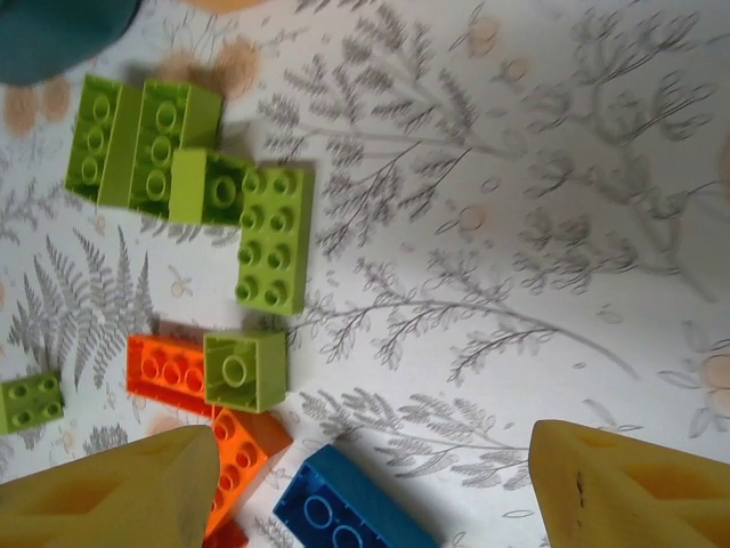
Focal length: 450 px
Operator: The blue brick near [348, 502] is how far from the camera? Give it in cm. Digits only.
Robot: 16.9
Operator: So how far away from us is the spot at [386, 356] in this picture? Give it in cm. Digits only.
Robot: 18.6
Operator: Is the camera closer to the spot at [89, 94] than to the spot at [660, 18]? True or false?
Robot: False.
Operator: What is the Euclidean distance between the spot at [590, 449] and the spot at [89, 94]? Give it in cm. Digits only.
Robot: 27.0
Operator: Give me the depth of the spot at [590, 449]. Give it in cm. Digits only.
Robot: 7.5
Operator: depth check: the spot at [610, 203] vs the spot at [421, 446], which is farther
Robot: spot at [421, 446]
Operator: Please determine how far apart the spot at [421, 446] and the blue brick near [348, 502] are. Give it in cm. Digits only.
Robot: 3.6
